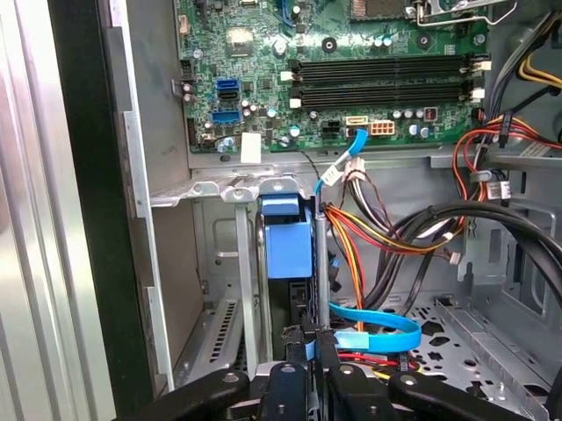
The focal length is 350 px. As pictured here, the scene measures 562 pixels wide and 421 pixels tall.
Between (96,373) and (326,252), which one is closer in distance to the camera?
(326,252)

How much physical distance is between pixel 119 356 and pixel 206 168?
0.605 ft

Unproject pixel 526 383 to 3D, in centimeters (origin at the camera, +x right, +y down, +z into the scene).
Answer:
(15.1, 10.4, 21.1)

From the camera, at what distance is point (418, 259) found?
32.1cm

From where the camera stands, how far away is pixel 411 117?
281mm

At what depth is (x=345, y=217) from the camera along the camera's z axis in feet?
0.836

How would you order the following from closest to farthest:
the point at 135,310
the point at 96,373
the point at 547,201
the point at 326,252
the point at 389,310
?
the point at 135,310 < the point at 326,252 < the point at 547,201 < the point at 389,310 < the point at 96,373

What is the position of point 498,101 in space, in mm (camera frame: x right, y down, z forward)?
(172, -90, 271)

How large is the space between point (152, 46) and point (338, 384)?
230 mm

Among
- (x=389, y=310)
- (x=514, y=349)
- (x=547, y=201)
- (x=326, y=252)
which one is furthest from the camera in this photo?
(x=389, y=310)

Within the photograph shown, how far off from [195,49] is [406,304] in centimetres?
27.4

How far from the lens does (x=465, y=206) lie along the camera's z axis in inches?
9.49

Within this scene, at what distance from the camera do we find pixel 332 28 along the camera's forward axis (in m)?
0.271

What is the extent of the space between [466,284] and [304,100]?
22.6cm

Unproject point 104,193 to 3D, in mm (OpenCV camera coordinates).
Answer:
(-72, -9, 141)

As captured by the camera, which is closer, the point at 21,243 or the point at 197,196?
the point at 197,196

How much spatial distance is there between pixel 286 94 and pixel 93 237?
0.631ft

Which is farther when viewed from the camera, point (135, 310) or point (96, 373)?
point (96, 373)

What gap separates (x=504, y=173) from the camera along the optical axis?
0.845 ft

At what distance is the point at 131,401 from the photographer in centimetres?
15.9

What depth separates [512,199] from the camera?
25.1 centimetres

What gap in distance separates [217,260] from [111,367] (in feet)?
0.563

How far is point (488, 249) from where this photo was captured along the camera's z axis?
26.1cm
